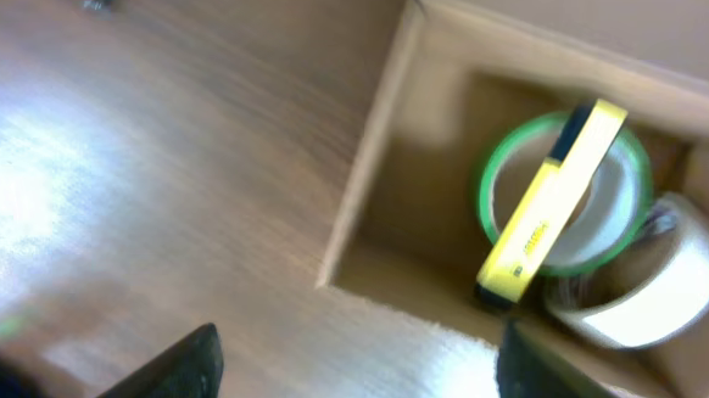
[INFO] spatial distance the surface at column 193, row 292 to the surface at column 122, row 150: 12.1 cm
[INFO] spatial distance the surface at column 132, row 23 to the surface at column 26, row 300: 24.7 cm
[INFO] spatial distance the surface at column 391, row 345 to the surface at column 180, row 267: 17.4 cm
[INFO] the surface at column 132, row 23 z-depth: 27.6 cm
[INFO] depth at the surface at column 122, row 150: 29.6 cm
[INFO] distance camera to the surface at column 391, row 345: 29.9 cm
